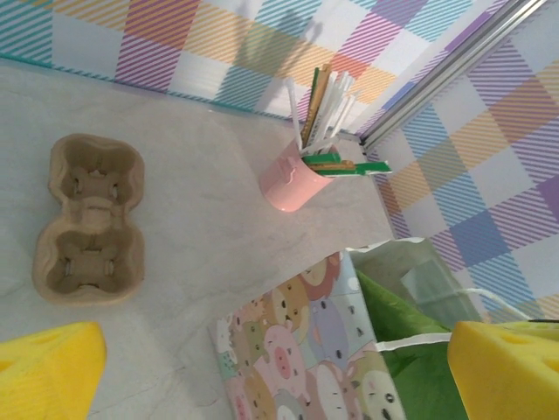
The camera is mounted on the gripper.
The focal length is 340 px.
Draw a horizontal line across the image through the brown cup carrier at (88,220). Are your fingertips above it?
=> no
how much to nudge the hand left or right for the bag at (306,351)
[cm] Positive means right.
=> 2.5
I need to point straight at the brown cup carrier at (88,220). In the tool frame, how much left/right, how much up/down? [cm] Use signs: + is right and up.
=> -20.8, -10.4
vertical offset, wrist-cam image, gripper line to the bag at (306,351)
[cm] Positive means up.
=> -14.9
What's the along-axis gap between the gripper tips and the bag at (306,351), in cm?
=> 13.0
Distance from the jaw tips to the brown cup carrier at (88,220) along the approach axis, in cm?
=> 27.1
